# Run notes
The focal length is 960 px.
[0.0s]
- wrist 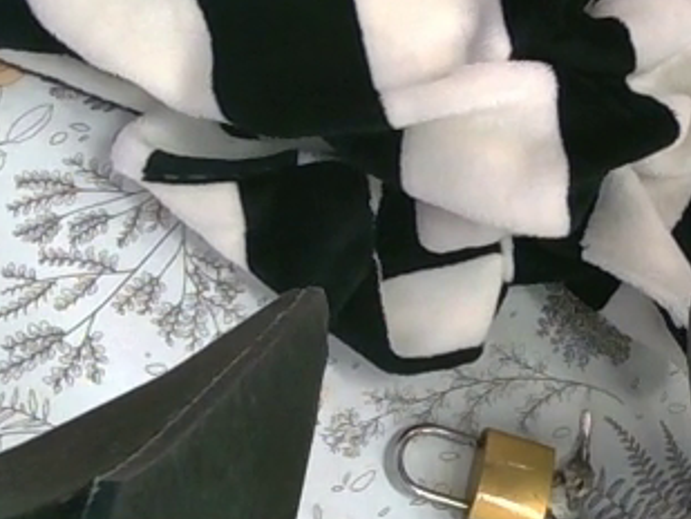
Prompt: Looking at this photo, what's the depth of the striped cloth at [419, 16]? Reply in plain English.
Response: 0.324m.

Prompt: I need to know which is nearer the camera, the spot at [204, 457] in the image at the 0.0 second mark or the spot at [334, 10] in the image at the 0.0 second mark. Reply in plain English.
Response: The spot at [204, 457] in the image at the 0.0 second mark sits closer.

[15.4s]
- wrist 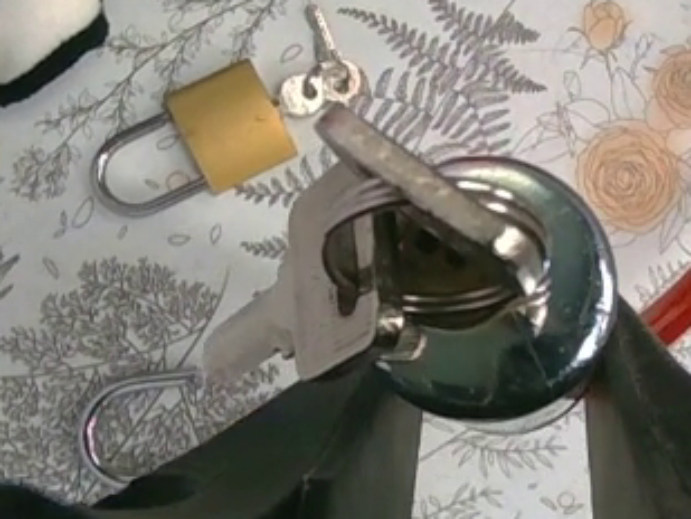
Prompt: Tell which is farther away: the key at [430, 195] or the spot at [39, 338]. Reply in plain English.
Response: The spot at [39, 338] is further away.

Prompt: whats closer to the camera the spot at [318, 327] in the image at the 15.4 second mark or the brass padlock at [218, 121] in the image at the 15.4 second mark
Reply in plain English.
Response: The spot at [318, 327] in the image at the 15.4 second mark, by the look of it.

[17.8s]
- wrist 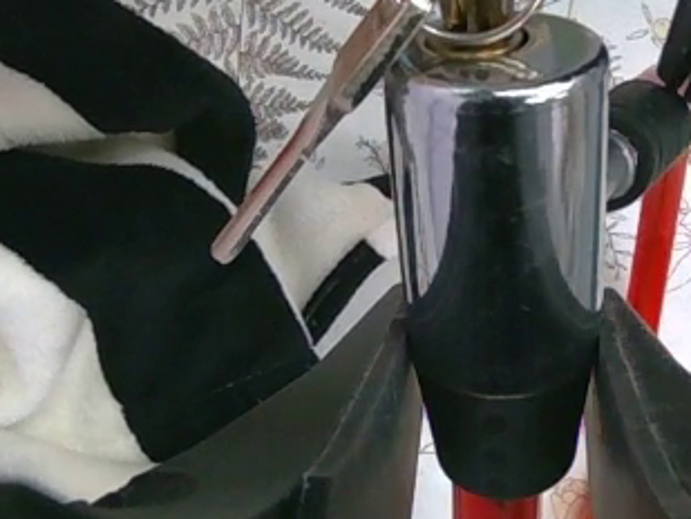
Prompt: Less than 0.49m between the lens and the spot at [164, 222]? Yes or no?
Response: yes

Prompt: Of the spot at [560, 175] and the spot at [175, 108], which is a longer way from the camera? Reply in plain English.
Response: My answer is the spot at [175, 108].

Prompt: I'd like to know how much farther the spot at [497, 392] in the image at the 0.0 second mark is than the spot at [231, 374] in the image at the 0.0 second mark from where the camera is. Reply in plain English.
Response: The spot at [497, 392] in the image at the 0.0 second mark is farther by 0.290m.

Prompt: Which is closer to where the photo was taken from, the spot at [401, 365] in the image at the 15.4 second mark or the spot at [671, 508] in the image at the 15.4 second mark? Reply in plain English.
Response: The spot at [671, 508] in the image at the 15.4 second mark is closer to the camera.

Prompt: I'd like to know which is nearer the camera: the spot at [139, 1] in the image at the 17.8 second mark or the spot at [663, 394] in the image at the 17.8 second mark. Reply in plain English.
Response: Going with the spot at [663, 394] in the image at the 17.8 second mark.

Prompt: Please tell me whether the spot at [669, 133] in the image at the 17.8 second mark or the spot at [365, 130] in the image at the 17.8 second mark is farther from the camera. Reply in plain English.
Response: The spot at [365, 130] in the image at the 17.8 second mark is further.

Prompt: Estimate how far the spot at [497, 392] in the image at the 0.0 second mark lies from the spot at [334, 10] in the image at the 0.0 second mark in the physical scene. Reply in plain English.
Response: About 0.172m.

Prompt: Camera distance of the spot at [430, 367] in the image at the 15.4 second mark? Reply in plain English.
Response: It's 0.117m away.

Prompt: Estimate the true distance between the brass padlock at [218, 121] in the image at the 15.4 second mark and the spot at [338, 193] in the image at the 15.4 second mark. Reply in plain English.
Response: About 0.218m, straight-line.

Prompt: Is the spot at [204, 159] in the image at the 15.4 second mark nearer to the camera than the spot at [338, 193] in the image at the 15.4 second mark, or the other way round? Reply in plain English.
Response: The spot at [338, 193] in the image at the 15.4 second mark, I think.

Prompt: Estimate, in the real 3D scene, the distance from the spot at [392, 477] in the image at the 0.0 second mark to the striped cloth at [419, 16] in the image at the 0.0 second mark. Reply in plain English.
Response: About 0.176m.

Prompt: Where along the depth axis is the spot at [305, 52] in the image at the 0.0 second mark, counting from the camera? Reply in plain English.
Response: 0.331m, roughly.

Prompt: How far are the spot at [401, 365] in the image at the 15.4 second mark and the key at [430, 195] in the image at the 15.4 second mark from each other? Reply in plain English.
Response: Just about 0.022m.

